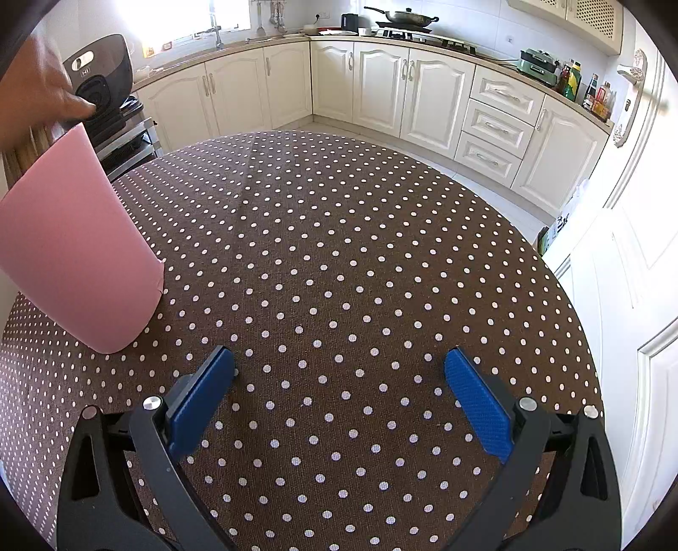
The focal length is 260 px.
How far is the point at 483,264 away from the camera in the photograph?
13.6 cm

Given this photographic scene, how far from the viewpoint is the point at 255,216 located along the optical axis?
0.159 metres

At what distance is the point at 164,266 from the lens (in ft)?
0.447

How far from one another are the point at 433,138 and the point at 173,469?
5.655 feet

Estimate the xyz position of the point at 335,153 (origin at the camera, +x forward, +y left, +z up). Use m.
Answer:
(0.208, 0.002, 0.107)

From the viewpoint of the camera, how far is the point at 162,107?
0.903 metres

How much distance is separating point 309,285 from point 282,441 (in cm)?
7.5

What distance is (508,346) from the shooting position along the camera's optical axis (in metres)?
0.107

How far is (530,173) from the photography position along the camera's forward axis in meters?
1.074

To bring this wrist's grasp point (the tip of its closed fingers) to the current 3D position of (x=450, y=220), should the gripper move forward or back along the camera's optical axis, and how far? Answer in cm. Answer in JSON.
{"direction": "forward", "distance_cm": 2.9}

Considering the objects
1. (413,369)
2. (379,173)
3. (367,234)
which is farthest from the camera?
(379,173)

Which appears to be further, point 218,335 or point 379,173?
point 379,173

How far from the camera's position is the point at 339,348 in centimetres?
11.1

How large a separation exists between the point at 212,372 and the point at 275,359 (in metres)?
0.030

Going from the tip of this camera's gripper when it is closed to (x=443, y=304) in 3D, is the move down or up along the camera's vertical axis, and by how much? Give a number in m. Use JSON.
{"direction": "up", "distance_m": 0.023}

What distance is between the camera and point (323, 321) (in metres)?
0.119

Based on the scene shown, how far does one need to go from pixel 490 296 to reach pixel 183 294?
167 mm

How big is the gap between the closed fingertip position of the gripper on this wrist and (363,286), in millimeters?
34

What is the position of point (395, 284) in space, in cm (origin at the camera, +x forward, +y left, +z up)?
(13.0, -2.9, -0.3)

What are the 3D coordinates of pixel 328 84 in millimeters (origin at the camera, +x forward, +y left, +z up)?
(1516, 73, 1395)

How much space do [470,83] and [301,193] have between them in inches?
56.68

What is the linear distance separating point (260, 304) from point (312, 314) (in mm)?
27

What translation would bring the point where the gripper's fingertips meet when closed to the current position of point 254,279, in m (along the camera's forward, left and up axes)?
(0.003, 0.045, 0.036)

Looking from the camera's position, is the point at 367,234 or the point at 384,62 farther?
the point at 384,62

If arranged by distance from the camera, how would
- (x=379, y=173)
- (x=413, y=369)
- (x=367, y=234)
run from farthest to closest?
(x=379, y=173) > (x=367, y=234) > (x=413, y=369)

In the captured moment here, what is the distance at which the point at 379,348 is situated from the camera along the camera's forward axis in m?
0.111

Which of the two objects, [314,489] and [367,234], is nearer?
[314,489]
